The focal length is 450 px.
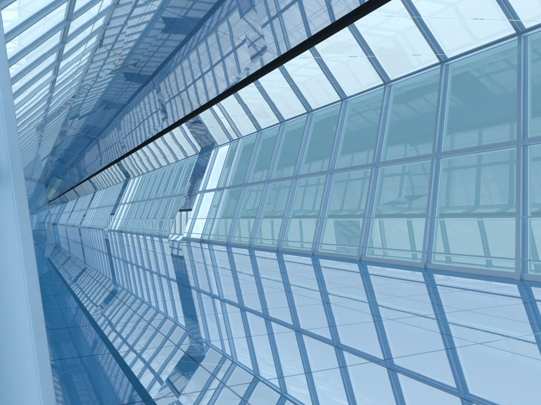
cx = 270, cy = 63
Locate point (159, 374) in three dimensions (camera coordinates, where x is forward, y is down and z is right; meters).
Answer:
(2.64, 1.84, -0.66)

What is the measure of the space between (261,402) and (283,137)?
40.3 m

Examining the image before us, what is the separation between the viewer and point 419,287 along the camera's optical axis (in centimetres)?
617

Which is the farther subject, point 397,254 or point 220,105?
point 397,254

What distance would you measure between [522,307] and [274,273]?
4.01 m

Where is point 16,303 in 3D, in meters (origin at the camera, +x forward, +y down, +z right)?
(0.84, 0.45, -0.48)

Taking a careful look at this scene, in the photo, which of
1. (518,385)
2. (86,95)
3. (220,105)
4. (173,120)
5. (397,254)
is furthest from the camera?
(397,254)

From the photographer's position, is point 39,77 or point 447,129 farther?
point 447,129

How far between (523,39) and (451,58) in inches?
64.9

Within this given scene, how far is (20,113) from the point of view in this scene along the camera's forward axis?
15590 mm

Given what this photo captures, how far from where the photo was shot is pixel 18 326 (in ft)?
2.72

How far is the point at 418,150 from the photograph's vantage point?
4775 centimetres

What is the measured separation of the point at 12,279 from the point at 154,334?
3264mm

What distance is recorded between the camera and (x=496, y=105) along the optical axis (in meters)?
52.4

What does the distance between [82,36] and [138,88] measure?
2589mm

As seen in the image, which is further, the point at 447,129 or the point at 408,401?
the point at 447,129

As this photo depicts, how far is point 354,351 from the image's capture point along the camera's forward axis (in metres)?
3.11

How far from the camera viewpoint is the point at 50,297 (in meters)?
5.24

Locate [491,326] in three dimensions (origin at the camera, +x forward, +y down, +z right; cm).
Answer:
(386, 228, 191)

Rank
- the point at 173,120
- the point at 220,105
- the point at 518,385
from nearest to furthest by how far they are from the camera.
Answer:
the point at 518,385, the point at 220,105, the point at 173,120

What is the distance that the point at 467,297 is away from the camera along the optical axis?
17.6 feet

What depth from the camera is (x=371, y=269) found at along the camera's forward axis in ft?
27.7

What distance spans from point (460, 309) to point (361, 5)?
3.76 meters
